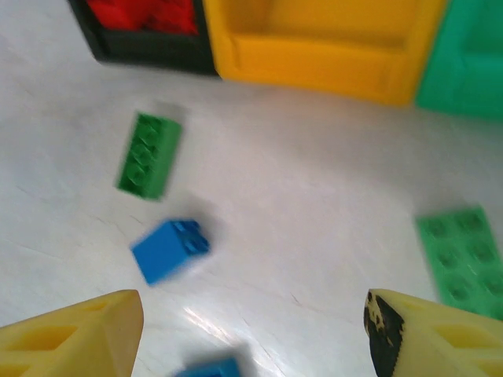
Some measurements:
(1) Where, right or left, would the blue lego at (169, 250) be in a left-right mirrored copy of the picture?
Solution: Right.
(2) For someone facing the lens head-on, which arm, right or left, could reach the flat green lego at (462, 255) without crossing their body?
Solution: Left.
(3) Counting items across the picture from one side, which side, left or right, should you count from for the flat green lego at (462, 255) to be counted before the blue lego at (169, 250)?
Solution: Right.
